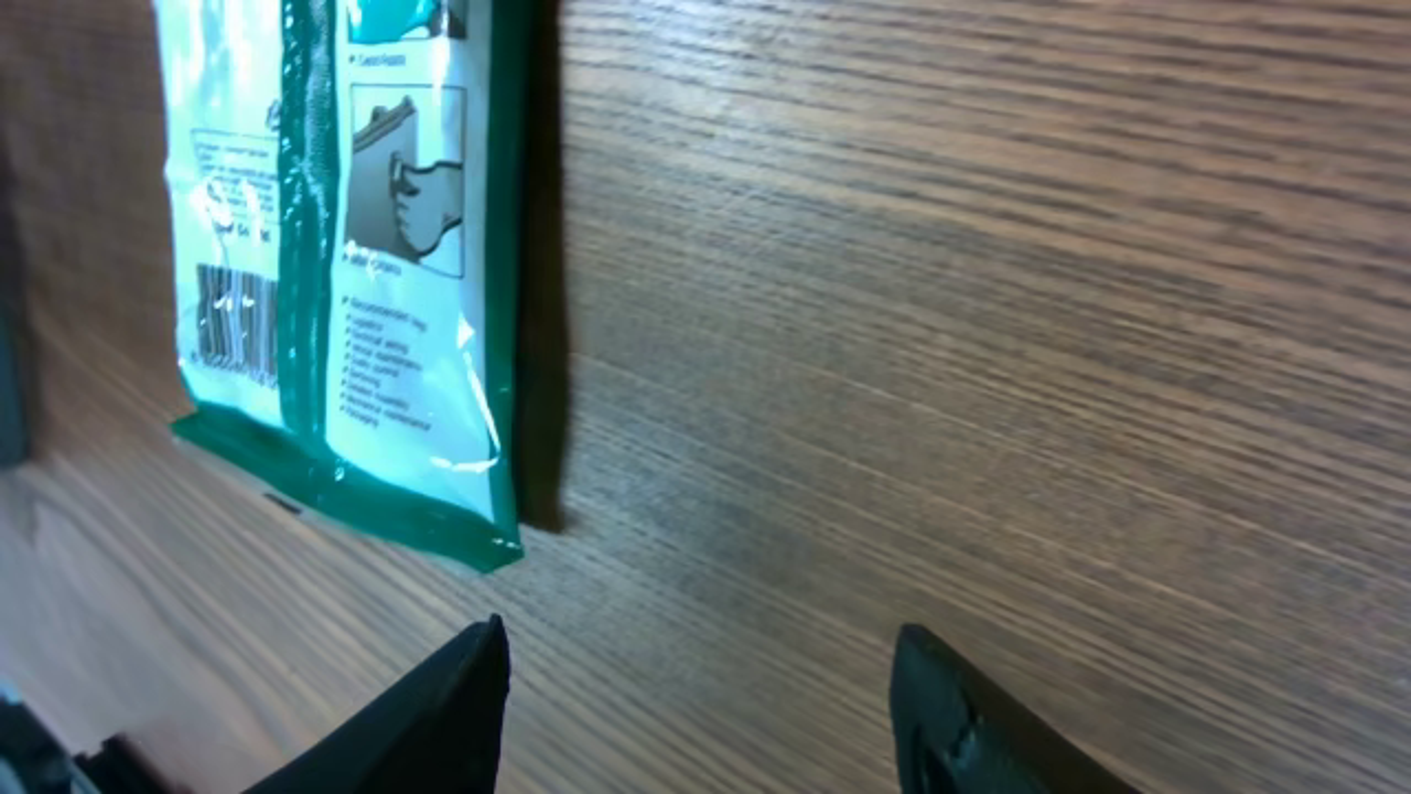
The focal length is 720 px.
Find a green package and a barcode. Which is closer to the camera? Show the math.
Green package: at (345, 102), depth ≈ 17.1 cm
Barcode: at (237, 294), depth ≈ 20.3 cm
Depths: 17.1 < 20.3
Closer: green package
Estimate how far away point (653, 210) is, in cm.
14.8
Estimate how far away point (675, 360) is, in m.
0.153
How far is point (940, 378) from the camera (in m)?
0.126
